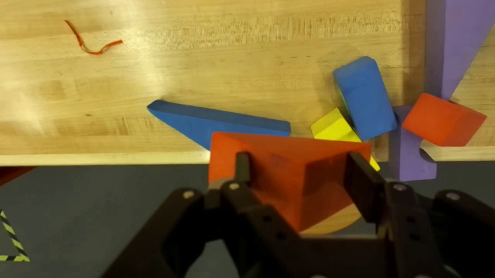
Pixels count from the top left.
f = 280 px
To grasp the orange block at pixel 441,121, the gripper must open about 3.7 cm.
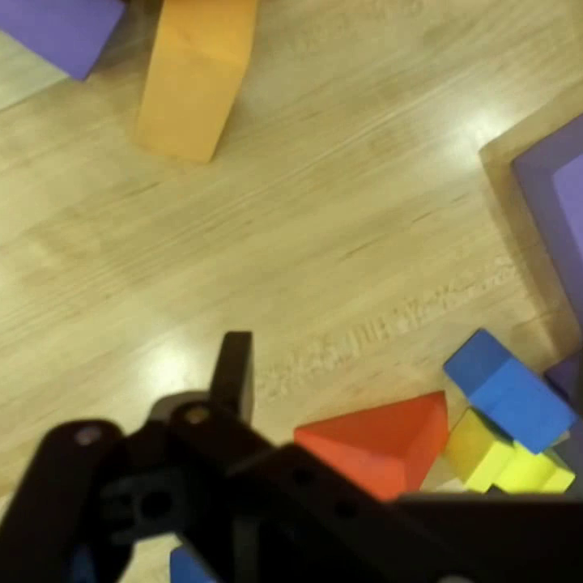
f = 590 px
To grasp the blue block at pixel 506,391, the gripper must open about 3.7 cm.
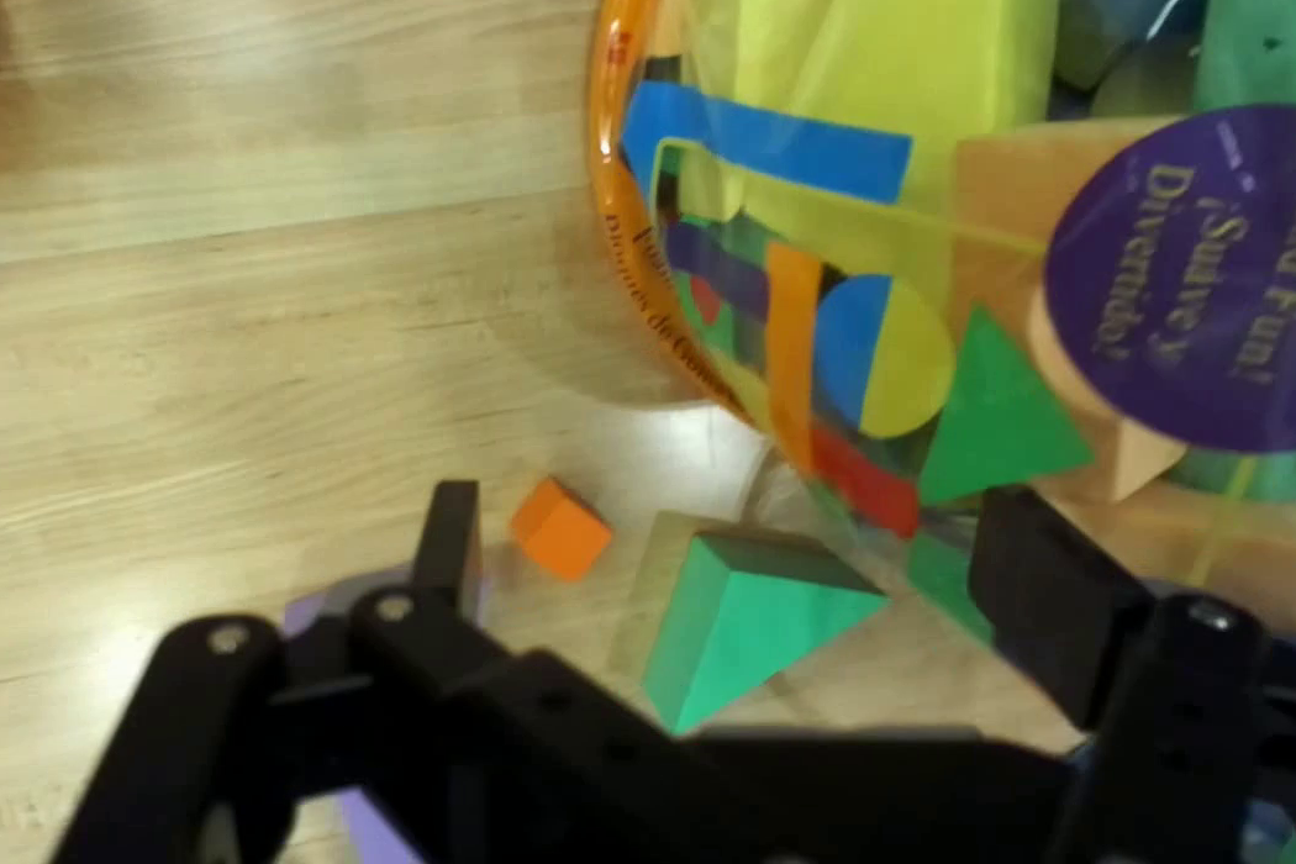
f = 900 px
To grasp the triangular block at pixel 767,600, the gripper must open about 6.2 cm.
